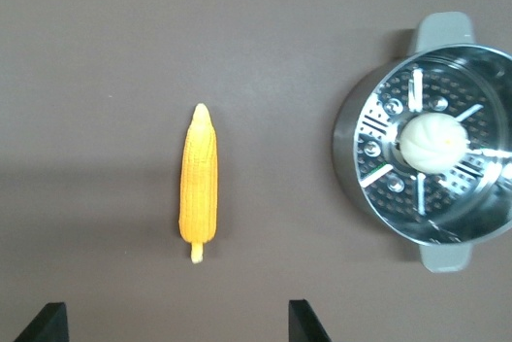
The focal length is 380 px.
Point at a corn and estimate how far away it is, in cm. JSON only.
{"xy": [198, 178], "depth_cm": 46.6}
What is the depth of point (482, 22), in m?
0.49
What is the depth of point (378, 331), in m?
0.54
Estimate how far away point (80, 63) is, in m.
0.50
